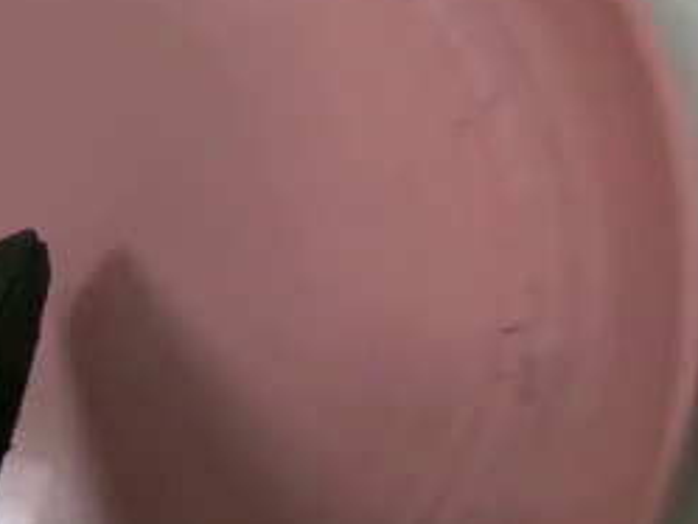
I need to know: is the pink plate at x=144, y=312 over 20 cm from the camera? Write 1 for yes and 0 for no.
0
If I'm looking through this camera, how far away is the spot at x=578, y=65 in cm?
Roughly 11.8 cm.
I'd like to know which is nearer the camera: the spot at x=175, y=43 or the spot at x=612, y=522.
The spot at x=612, y=522 is closest.
